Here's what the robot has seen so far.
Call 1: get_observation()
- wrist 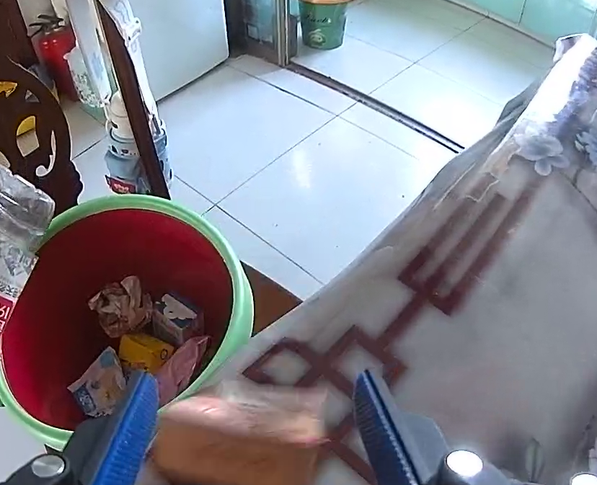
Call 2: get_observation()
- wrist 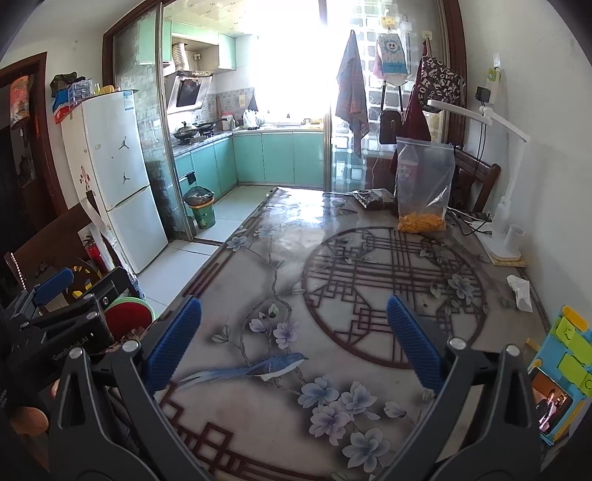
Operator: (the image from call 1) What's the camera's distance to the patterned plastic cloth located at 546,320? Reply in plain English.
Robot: The patterned plastic cloth located at 546,320 has a depth from the camera of 0.26 m.
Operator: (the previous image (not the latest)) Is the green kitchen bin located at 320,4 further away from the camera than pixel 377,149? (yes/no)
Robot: Yes
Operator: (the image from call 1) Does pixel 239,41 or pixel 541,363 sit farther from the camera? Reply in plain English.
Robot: Of pixel 239,41 and pixel 541,363, the camera is farther from pixel 239,41.
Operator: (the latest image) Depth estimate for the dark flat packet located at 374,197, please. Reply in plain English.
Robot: The distance between the lens and the dark flat packet located at 374,197 is 0.73 m.
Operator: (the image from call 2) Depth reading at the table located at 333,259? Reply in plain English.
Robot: Seen from the camera, the table located at 333,259 lies at a depth of 0.52 m.
